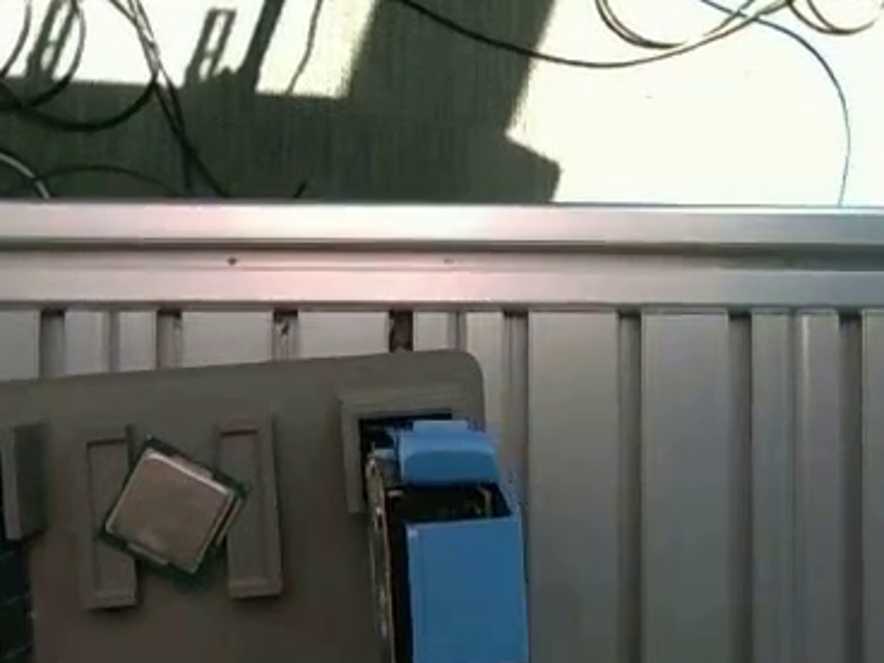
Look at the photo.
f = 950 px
Q: Toward the blue bracket: does the processor chip go closer to the camera or farther from the camera?
A: closer
Q: Does the blue bracket appear to the left or to the right of the processor chip in the frame?
A: right
Q: is the processor chip less than 5 centimeters across
Yes or no?
A: yes
